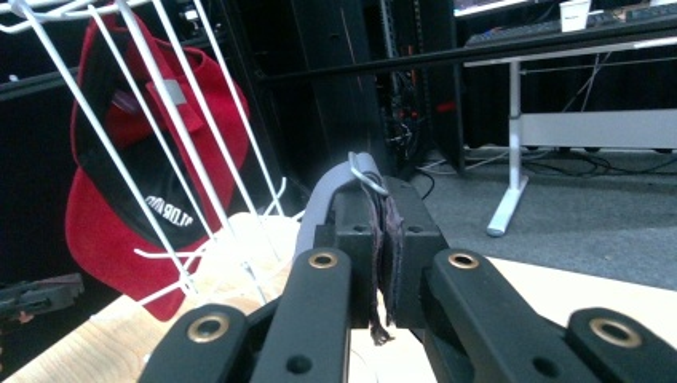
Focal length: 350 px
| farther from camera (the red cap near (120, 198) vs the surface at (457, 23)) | the surface at (457, 23) |
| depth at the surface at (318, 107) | 5.5 feet |
